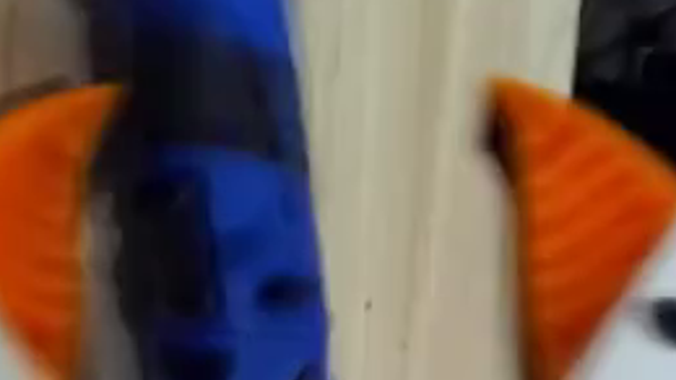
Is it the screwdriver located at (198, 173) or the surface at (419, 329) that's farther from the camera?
The surface at (419, 329).
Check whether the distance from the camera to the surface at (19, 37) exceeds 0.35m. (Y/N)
N.
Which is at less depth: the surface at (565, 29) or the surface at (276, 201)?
The surface at (276, 201).
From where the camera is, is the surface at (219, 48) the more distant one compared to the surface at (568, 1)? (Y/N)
N.
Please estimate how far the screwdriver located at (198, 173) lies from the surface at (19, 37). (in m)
0.048m.
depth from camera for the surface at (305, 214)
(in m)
0.219m.
